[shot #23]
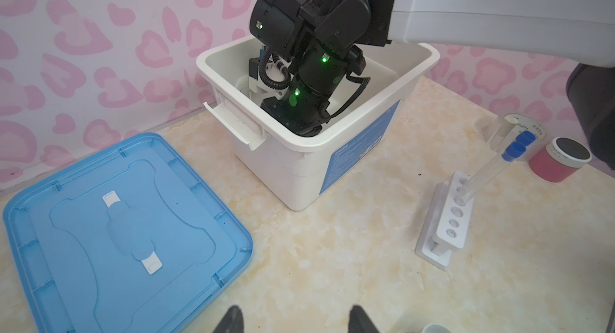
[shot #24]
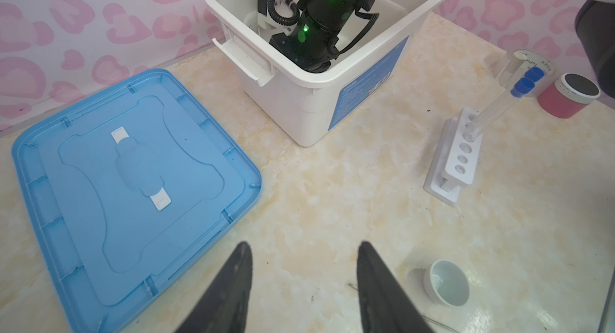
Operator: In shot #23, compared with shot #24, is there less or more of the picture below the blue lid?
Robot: less
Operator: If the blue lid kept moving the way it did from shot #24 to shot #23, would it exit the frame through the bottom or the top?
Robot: the bottom
